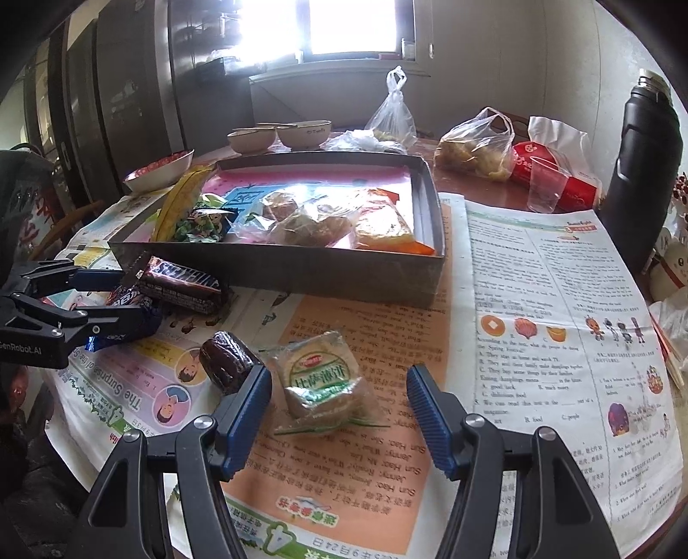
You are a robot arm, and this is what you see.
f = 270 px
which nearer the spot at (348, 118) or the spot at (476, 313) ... spot at (476, 313)
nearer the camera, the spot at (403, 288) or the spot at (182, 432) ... spot at (182, 432)
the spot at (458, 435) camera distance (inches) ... 2.8
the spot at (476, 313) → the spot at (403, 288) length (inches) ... 2.2
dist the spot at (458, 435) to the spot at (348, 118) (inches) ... 55.9
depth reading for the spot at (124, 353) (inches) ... 5.5
